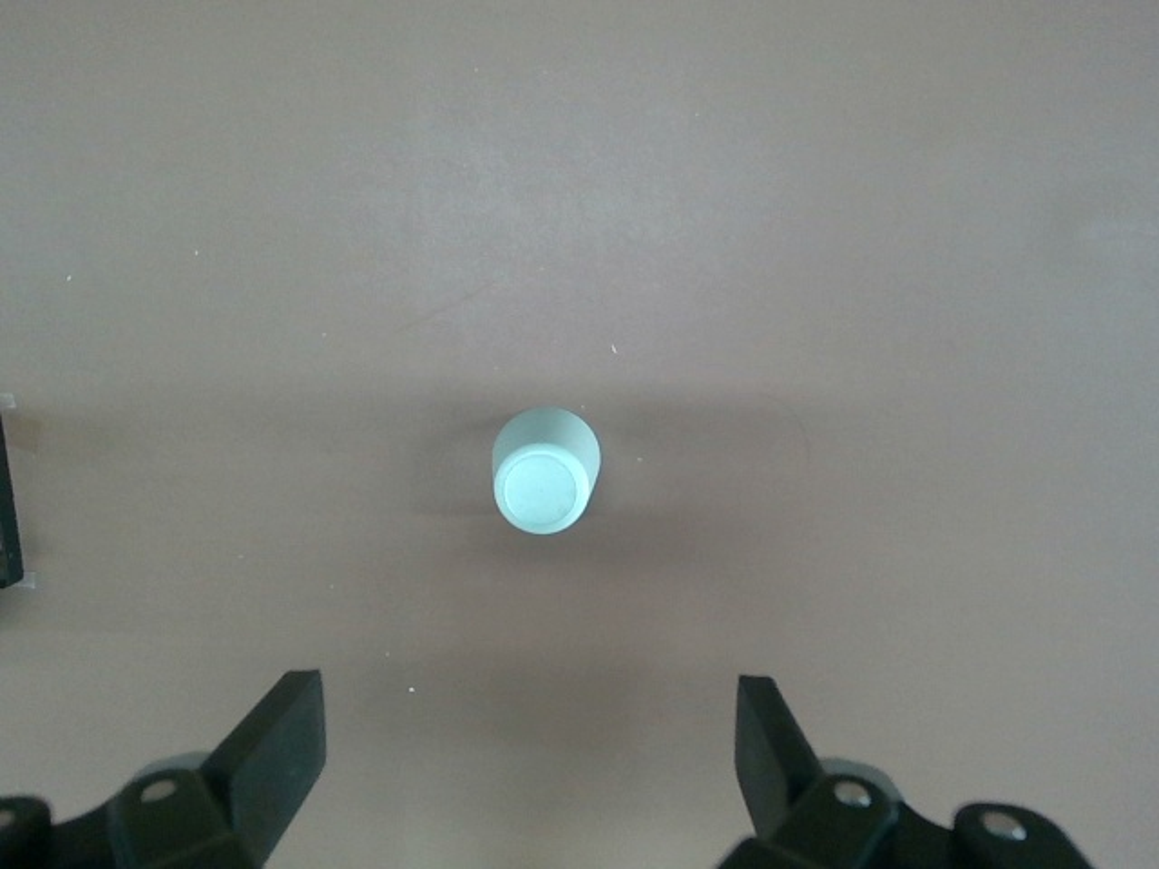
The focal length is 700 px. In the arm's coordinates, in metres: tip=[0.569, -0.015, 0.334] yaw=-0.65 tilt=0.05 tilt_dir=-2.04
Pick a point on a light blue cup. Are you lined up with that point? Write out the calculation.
Light blue cup: at (545, 460)
Where the gripper would land: (556, 468)
Error right in the image ≈ -0.006 m
Error up in the image ≈ 0.004 m
Image right, in the arm's axes = (cos(yaw), sin(yaw)) = (cos(-0.65), sin(-0.65)) = (0.796, -0.605)
Image up, in the arm's axes = (-sin(yaw), cos(yaw)) = (0.605, 0.796)
Move = error right × image right + error up × image up = -0.006 × (0.796, -0.605) + 0.004 × (0.605, 0.796) = (-0.002, 0.007) m
Target = tip + move = (0.569, -0.015) + (-0.002, 0.007) = (0.567, -0.008) m
Distance to move = √((-0.002)² + 0.007²) = 0.007 m
Lined up (within 0.02 m)? 0.007 < 0.02, so yes
